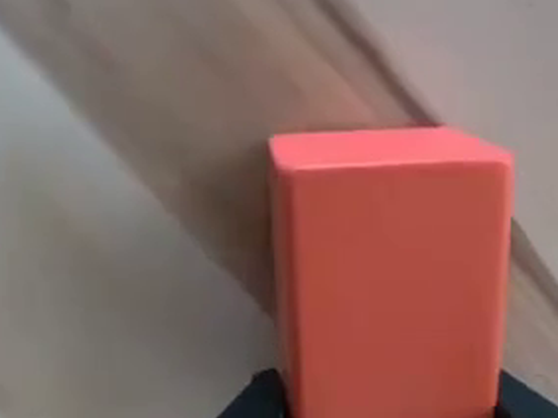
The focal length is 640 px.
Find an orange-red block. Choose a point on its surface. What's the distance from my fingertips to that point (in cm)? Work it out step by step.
Where the fingertips would meet: pixel (380, 399), depth ~ 10.9 cm
Orange-red block: pixel (391, 196), depth ~ 7.6 cm
Ahead = object depth - fingertip depth = 7.6 - 10.9 = -3.3 cm
Right of the fingertips ~ -0.2 cm
Down from the fingertips ~ -3.0 cm
Distance = sqrt(ahead**2 + right**2 + down**2) = sqrt((-3.3)**2 + (-0.2)**2 + (-3.0)**2) = 4.5 cm
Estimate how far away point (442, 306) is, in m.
0.081
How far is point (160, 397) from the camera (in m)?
0.120
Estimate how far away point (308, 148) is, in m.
0.089
